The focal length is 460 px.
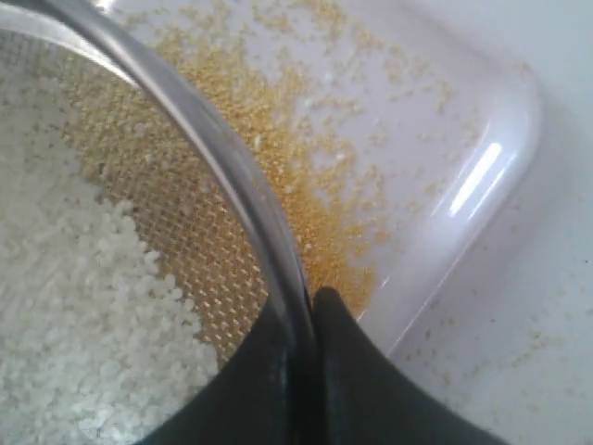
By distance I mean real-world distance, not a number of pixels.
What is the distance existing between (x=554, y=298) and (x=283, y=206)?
0.373 ft

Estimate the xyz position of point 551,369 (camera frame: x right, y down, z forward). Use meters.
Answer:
(0.106, 0.068, 0.190)

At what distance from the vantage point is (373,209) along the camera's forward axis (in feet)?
0.570

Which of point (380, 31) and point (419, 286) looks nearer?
point (380, 31)

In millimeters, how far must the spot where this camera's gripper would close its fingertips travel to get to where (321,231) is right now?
60

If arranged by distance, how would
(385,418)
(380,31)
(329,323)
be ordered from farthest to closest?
(380,31)
(329,323)
(385,418)

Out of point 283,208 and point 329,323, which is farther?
point 283,208

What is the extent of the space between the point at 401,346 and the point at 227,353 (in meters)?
0.081

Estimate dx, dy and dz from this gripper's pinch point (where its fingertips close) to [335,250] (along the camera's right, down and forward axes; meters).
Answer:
(0.014, -0.016, 0.057)

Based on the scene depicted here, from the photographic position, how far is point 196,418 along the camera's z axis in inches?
2.60

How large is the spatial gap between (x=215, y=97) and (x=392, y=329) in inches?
4.48

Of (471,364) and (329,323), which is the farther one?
(471,364)

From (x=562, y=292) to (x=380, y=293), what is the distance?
0.072 metres

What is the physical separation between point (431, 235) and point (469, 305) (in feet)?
0.115

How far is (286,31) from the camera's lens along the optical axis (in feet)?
0.525

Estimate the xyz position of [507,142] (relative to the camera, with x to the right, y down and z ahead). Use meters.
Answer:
(0.077, -0.022, 0.167)

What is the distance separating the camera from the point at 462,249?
0.582 ft

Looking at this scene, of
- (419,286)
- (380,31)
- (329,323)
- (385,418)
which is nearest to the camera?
(385,418)

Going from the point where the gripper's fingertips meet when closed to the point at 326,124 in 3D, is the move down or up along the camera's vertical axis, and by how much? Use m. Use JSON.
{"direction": "up", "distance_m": 0.063}

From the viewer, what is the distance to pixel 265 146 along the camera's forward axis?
0.168m

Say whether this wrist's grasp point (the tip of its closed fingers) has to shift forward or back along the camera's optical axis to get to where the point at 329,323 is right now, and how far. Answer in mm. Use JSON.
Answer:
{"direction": "back", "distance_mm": 25}

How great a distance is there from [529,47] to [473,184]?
0.051 metres

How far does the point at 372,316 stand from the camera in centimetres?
18.3

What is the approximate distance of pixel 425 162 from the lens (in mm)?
169

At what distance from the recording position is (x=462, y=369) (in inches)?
7.56

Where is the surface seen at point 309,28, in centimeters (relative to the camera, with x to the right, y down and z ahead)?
(0.5, -6.1, 16.0)

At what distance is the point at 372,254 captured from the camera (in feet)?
0.583
